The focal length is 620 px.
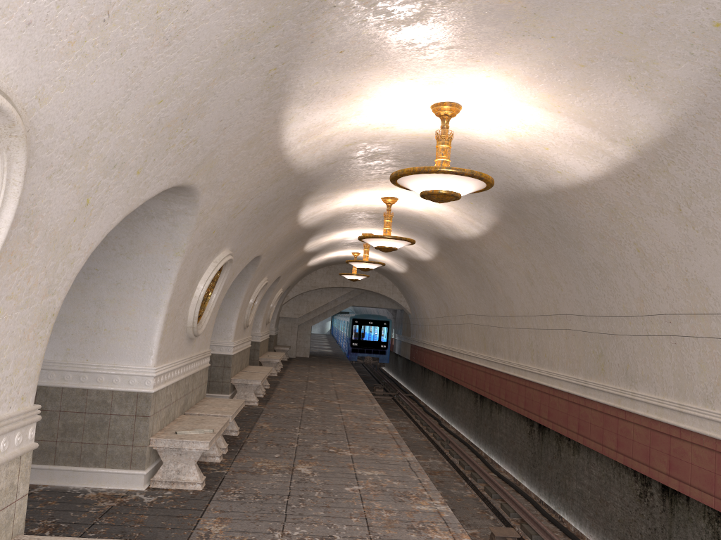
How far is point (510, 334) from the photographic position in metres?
12.6

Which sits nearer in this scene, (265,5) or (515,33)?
(265,5)

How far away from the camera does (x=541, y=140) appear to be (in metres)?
6.40

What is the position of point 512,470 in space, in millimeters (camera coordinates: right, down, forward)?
(3004, 3947, 12304)

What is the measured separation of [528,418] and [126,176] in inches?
381

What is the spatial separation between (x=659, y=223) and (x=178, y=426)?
5582 millimetres

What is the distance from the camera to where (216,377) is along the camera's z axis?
1229 cm

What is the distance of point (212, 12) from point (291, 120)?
2.35 meters

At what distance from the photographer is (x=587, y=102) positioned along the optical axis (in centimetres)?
528

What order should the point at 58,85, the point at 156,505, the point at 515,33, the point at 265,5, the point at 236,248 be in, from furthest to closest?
the point at 236,248
the point at 156,505
the point at 515,33
the point at 265,5
the point at 58,85

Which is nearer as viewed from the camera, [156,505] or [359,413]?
[156,505]

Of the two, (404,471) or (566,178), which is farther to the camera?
(404,471)

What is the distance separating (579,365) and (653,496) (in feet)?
7.77

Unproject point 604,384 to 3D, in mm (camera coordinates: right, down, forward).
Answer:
(3304, 1559, 8456)

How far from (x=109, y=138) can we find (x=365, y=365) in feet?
117

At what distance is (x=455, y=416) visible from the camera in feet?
57.3

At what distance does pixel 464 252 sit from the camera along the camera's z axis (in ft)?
42.4

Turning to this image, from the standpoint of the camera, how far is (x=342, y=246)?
18417mm

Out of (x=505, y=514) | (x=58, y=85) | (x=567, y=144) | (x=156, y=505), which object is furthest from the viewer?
(x=505, y=514)

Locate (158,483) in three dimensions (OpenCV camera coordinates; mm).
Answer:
(-2068, 2191, 6401)

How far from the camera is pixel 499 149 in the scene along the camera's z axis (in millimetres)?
7096

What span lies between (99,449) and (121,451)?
0.71 ft

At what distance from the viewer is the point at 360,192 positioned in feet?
33.7
